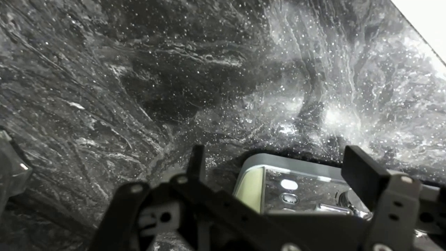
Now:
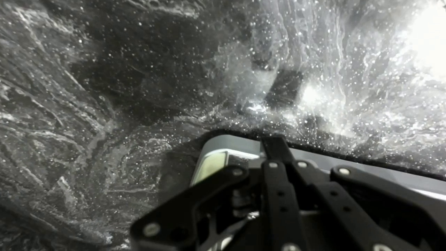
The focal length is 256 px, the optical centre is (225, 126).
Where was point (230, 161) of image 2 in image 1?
[266, 175]
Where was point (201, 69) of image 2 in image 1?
[243, 103]
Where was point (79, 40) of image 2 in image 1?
[152, 85]
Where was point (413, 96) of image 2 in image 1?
[418, 118]
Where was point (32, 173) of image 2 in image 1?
[101, 188]
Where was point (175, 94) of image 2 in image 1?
[221, 122]
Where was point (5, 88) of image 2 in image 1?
[93, 120]
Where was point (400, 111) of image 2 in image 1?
[409, 130]
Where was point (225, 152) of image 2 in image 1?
[262, 168]
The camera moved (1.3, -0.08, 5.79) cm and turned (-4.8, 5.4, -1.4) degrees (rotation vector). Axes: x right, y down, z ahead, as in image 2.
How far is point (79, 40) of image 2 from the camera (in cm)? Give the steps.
Same point in image 1: (152, 85)
Lens distortion: small
Corrected for the turn = (152, 85) rotated by (4.8, -5.4, 1.4) degrees = (125, 59)
Parallax in x = 125 − 79 = 46 px
Pixels from centre = 125 − 225 = -100 px
Depth = (focal length × move right − pixels from centre × move ahead) / parallax = (256 × 1.3 − (-100) × 5.79) / 46 = (332.8 − (-579)) / 46 = 911.8 / 46 = 19.8 cm
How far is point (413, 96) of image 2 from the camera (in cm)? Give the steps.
Same point in image 1: (418, 118)
Lens distortion: small
Corrected for the turn = (418, 118) rotated by (4.8, -5.4, 1.4) degrees = (384, 102)
Parallax in x = 384 − 413 = -29 px
Pixels from centre = 384 − 225 = 159 px
Depth = (focal length × move right − pixels from centre × move ahead) / parallax = (256 × 1.3 − 159 × 5.79) / (-29) = (332.8 − 920.61) / (-29) = -587.81 / (-29) = 20.3 cm
